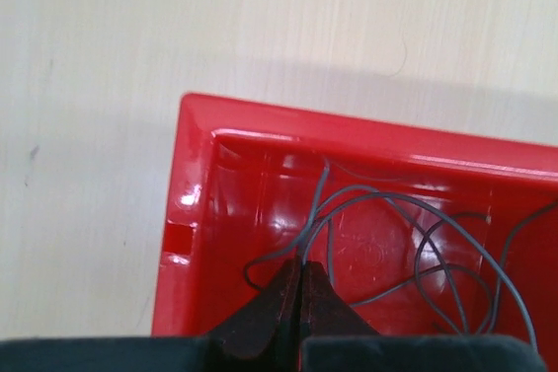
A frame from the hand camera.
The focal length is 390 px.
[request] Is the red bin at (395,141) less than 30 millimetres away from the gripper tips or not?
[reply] No
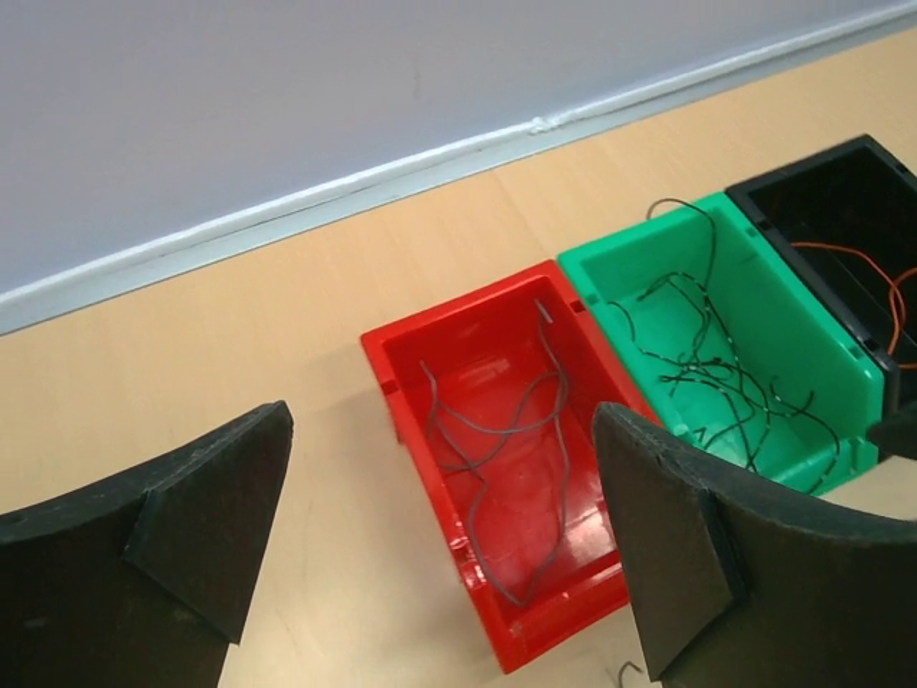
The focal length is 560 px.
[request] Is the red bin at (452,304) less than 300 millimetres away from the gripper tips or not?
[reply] Yes
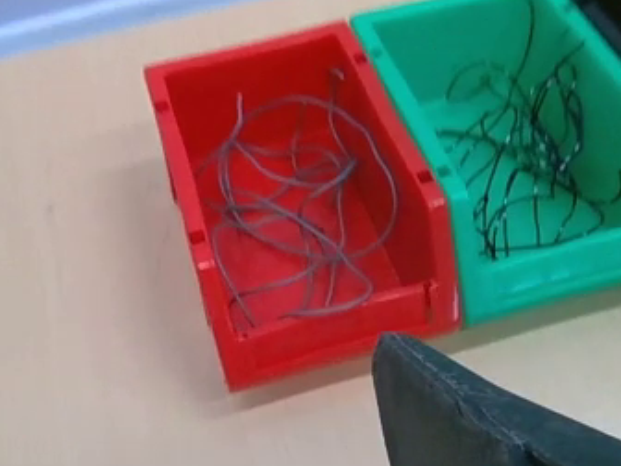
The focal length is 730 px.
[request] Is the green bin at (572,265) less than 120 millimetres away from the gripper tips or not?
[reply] No
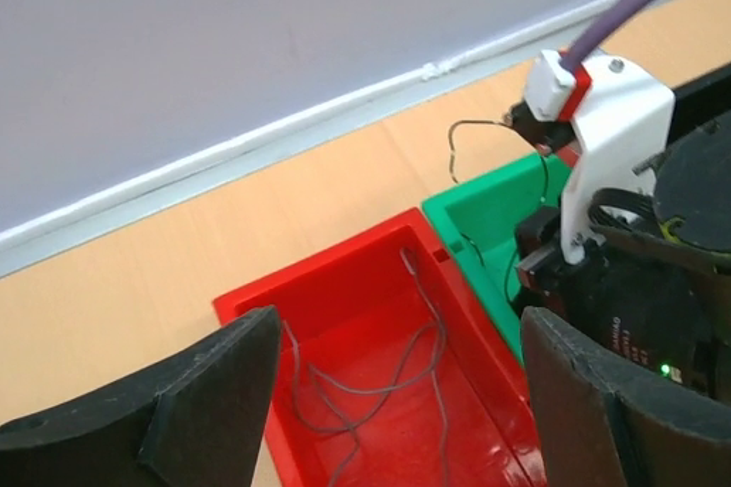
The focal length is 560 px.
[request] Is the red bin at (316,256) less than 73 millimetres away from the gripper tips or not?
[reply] No
